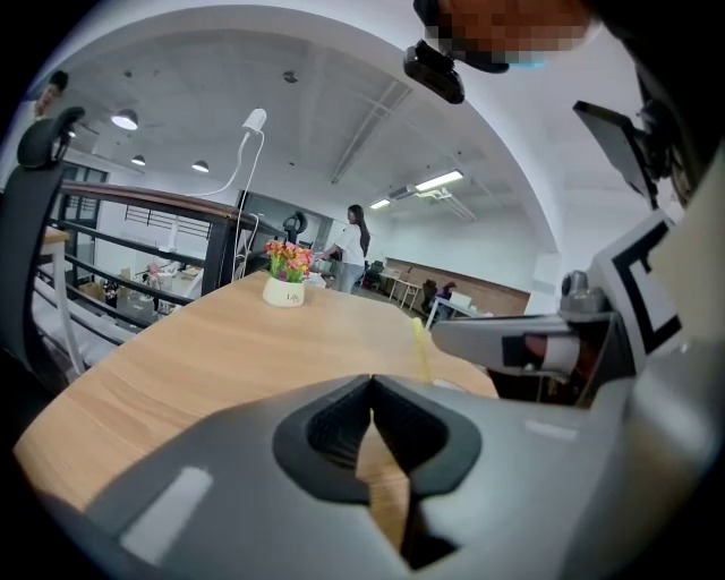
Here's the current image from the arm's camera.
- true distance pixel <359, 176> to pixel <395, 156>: 1.54 m
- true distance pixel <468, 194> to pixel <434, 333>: 4.14 m
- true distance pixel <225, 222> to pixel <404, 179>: 4.36 m
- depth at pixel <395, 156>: 3.02 m
